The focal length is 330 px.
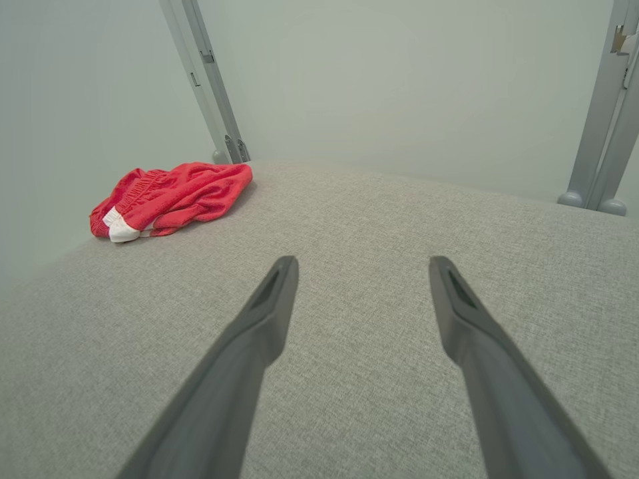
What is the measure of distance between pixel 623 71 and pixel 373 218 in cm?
44.8

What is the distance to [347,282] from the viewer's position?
0.276 meters

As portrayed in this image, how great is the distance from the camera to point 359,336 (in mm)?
230

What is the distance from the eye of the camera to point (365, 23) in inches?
25.57

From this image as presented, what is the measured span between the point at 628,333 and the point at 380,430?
168 mm

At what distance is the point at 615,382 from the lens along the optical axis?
16.6 cm

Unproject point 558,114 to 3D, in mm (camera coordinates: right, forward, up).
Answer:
(396, 505, 210)

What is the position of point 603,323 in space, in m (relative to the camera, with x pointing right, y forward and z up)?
(0.186, 0.196, -0.056)

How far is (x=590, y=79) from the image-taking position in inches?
17.80

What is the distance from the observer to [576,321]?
0.202 metres

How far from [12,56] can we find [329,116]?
2.136 feet

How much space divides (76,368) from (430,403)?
275 millimetres

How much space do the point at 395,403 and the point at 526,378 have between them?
141mm

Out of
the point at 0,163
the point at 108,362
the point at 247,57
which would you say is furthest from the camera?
the point at 247,57

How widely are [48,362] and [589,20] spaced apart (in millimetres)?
753

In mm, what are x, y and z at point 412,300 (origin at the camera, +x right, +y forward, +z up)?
(70, 245, -46)

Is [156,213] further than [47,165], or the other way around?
[47,165]

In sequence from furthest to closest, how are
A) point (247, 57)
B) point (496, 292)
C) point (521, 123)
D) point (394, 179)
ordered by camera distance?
point (247, 57), point (521, 123), point (394, 179), point (496, 292)

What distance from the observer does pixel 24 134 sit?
708 mm

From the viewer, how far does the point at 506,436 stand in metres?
0.059

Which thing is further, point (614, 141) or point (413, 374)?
point (614, 141)

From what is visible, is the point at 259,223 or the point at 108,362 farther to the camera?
the point at 259,223

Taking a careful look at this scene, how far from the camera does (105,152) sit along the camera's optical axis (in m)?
0.832
